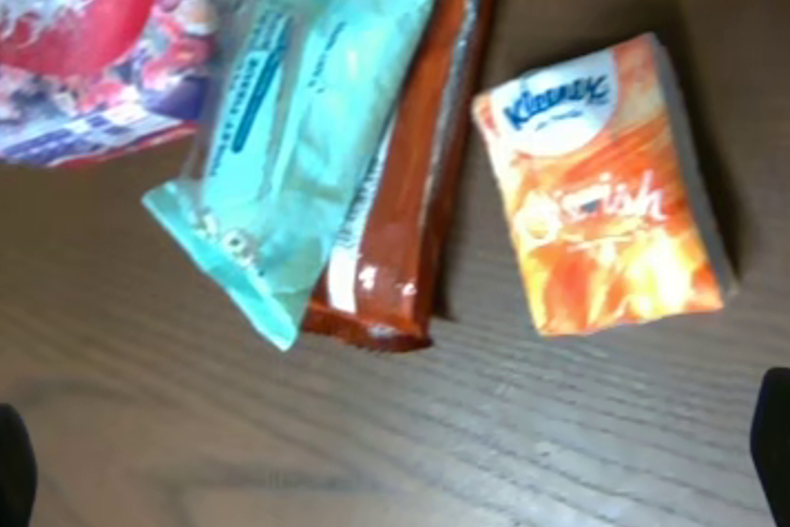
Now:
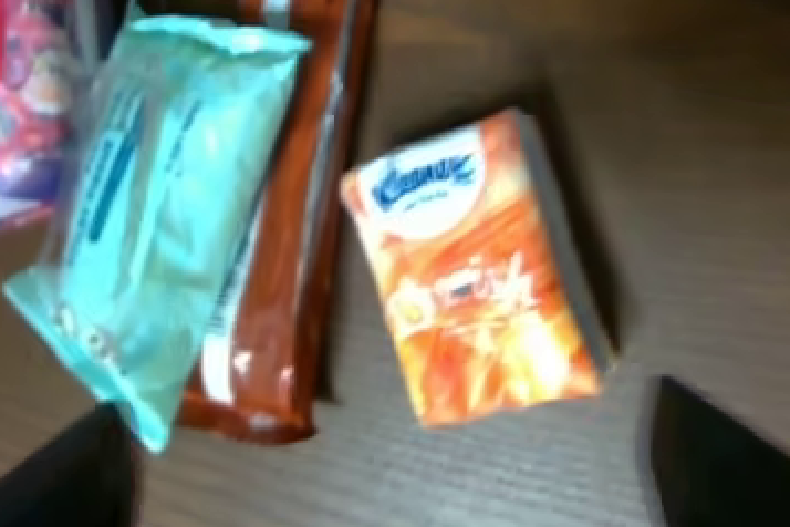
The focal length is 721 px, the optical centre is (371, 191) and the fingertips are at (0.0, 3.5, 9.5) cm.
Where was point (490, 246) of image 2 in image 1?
[620, 164]
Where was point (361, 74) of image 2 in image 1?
[492, 4]
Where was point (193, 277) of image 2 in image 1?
[327, 190]
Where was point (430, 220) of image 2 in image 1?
[561, 138]
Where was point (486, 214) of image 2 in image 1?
[618, 133]
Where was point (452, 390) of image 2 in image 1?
[573, 303]
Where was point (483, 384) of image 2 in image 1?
[605, 297]
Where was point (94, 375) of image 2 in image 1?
[230, 277]
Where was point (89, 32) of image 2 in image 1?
out of view
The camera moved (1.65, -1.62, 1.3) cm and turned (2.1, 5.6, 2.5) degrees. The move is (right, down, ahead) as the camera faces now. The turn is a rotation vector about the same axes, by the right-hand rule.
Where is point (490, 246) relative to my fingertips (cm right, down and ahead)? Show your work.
In image 1: (620, 164)
Lens distortion: small
Without the rotation = (620, 164) rotated by (-2.1, -5.6, -2.5) degrees = (542, 182)
Parallax in y = 182 − 246 = -64 px
Pixels from centre = 182 − 191 = -9 px
Depth = (focal length × move down − pixels from centre × move ahead) ÷ parallax = (721 × (-1.62) − (-9) × 1.3) ÷ (-64) = (-1168.02 − (-11.7)) ÷ (-64) = -1156.32 ÷ (-64) = 18.1 cm
Right of the camera = (x − centre x) × depth ÷ focal length = (490 − 371) × 18.1 ÷ 721 = 3.0 cm
Down from the camera = (y − centre y) × depth ÷ focal length = (246 − 191) × 18.1 ÷ 721 = 1.4 cm
Offset = (right, down, depth) − fingertips = (3.0, 1.4, 18.1) − (0.0, 3.5, 9.5) = (3.0, -2.1, 8.6) cm
Between the fingers? no
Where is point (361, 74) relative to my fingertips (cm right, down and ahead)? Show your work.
In image 1: (492, 4)
Lens distortion: small
Without the rotation = (492, 4) rotated by (-2.1, -5.6, -2.5) degrees = (412, 30)
Parallax in x = 412 − 361 = 51 px
Pixels from centre = 412 − 371 = 41 px
Depth = (focal length × move right − pixels from centre × move ahead) ÷ parallax = (721 × 1.65 − 41 × 1.3) ÷ 51 = (1189.65 − 53.3) ÷ 51 = 1136.35 ÷ 51 = 22.3 cm
Right of the camera = (x − centre x) × depth ÷ focal length = (361 − 371) × 22.3 ÷ 721 = -0.3 cm
Down from the camera = (y − centre y) × depth ÷ focal length = (74 − 191) × 22.3 ÷ 721 = -3.6 cm
Offset = (right, down, depth) − fingertips = (-0.3, -3.6, 22.3) − (0.0, 3.5, 9.5) = (-0.3, -7.1, 12.8) cm
Between the fingers? no
